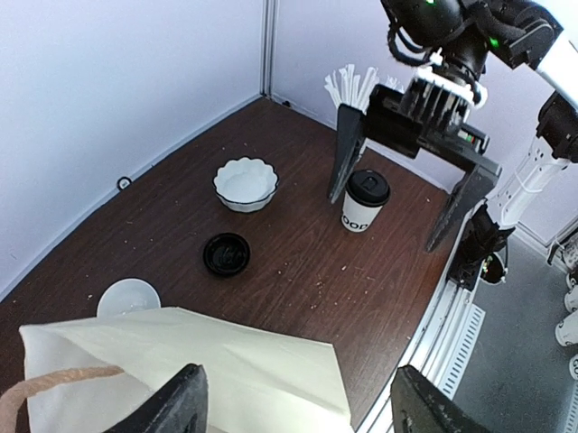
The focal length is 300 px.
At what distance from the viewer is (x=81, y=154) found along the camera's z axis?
0.536 metres

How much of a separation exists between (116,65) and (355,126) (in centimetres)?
55.9

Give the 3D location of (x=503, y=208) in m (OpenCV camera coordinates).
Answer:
(0.375, -0.031, 0.466)

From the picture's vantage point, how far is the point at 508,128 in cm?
58.2

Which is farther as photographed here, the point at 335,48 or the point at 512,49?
the point at 335,48

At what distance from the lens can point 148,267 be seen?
1.781ft

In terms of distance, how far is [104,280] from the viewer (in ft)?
1.687

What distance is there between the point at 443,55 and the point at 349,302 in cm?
44.0

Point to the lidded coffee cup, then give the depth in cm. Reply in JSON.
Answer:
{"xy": [366, 201], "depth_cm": 54.0}

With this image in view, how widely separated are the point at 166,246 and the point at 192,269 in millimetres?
79

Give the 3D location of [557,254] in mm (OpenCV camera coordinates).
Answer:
(730, 82, 634)

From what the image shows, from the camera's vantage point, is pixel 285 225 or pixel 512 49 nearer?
pixel 512 49

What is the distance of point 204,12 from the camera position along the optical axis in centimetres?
58.4

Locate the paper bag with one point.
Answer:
(227, 362)

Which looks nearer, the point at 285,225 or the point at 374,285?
the point at 374,285

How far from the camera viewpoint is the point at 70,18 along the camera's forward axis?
34.9 centimetres

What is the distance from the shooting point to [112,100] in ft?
1.751

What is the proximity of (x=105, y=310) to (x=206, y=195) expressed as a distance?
33.5 cm

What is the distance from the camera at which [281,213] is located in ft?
2.127
